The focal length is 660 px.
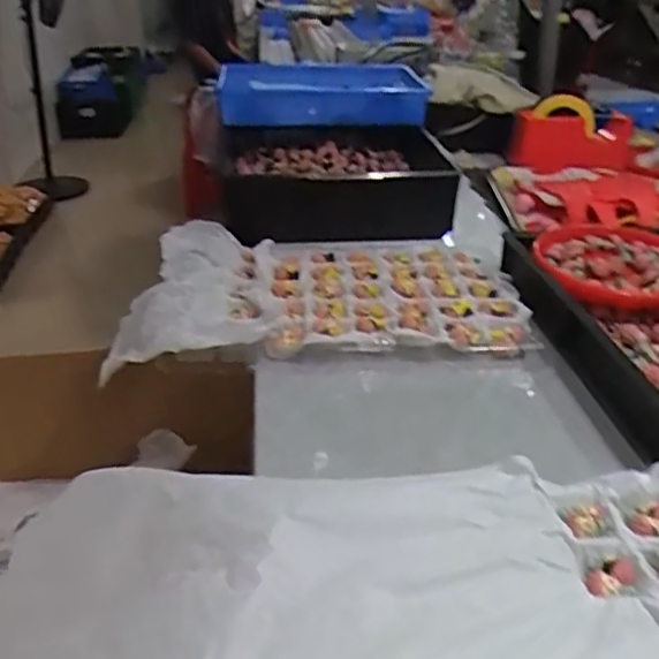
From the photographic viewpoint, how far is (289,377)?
2.171ft

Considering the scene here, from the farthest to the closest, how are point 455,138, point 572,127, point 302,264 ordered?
point 455,138 → point 572,127 → point 302,264

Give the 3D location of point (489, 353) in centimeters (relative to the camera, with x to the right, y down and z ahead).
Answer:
(16.4, 2.4, 68.1)

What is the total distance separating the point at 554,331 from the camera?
750 mm

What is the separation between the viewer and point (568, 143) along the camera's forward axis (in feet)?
4.09

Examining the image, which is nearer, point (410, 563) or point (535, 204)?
point (410, 563)

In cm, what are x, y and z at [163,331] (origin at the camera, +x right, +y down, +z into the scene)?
(-16.6, 0.2, 65.7)

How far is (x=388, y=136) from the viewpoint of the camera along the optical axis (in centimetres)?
119.2

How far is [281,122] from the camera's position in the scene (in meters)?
1.15

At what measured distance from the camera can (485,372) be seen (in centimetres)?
67.1

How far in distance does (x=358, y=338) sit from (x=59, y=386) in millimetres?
399

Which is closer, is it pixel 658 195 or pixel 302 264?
pixel 302 264

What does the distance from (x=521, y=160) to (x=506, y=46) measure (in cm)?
36.2

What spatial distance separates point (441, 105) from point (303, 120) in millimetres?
359

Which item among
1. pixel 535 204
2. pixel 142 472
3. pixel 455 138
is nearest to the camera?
pixel 142 472

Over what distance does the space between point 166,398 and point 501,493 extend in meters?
0.52

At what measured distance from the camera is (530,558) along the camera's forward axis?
0.42 meters

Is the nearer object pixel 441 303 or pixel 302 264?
pixel 441 303

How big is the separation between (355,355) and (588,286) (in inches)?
10.94

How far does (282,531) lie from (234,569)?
0.128ft

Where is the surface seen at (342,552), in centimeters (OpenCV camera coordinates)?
(0.8, 14.2, 42.0)

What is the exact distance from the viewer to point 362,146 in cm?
120.1

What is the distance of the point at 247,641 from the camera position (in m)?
0.36
